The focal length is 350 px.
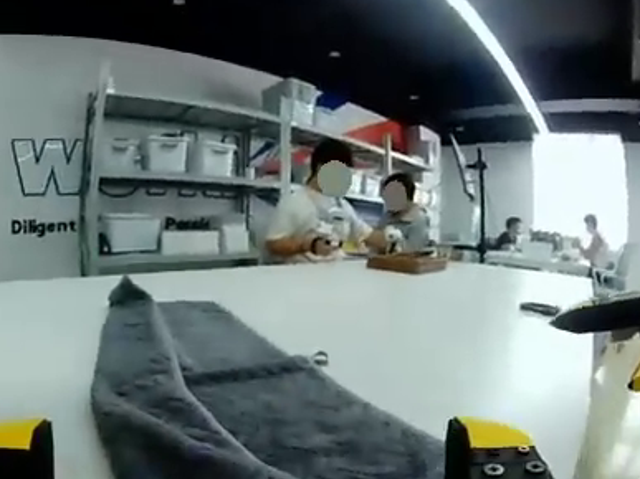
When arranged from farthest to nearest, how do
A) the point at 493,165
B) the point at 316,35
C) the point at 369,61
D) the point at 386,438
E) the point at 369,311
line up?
the point at 493,165 > the point at 369,61 > the point at 316,35 > the point at 369,311 > the point at 386,438

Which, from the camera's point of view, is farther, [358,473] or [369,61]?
[369,61]

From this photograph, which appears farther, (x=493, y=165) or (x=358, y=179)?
(x=493, y=165)

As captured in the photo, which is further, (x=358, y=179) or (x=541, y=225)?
(x=541, y=225)

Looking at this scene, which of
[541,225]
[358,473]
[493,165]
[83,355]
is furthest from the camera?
[493,165]

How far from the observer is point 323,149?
1841 mm

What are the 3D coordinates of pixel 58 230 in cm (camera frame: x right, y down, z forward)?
(-192.4, -10.9, 209.0)

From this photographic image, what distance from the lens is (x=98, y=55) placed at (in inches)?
86.68

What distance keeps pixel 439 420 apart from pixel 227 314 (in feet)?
1.392

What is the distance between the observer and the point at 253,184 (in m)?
2.682

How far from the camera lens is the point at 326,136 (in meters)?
3.300

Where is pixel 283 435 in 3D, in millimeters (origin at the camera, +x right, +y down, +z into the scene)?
(-22, 150, 240)

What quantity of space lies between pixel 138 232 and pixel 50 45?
1812 mm

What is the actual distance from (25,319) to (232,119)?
2607mm

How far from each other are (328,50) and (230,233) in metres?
2.093

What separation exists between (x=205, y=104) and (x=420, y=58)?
2.436 m

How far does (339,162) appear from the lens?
1.803 metres

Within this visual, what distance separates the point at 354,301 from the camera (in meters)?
0.807

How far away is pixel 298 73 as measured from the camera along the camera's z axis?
11.794 ft

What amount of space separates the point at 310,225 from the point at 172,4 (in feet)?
6.823

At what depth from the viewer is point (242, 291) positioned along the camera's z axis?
0.852 metres

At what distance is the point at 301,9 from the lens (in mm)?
2483

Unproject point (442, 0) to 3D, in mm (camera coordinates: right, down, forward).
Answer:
(1175, -2042, 2386)
